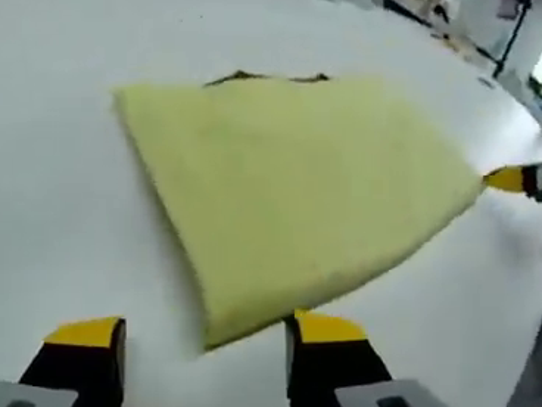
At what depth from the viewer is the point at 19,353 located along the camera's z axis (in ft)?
0.318

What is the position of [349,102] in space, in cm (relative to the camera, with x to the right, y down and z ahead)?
(9.5, -11.3, 34.4)

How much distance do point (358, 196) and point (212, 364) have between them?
0.548 ft

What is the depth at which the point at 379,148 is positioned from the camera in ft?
0.997

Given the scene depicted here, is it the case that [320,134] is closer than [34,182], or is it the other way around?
[34,182]

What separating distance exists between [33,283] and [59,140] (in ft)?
0.357

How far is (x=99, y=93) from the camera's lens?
0.223 meters

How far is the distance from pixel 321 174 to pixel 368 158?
2.71 inches

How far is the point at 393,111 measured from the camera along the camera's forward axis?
1.247 ft

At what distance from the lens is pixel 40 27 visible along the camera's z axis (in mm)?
269

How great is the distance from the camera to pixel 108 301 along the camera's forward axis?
0.132 metres

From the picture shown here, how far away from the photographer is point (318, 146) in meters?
0.266

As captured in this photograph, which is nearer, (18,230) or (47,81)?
(18,230)

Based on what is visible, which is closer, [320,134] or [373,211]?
[373,211]

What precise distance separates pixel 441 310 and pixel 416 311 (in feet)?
0.095

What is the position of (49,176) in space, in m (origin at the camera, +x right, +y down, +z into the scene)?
(-0.137, -0.015, 0.159)

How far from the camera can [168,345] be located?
0.132 m

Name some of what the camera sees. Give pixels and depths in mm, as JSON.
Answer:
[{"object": "folded yellow garment", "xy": [296, 199], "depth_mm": 217}, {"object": "template", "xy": [239, 75], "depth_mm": 300}]
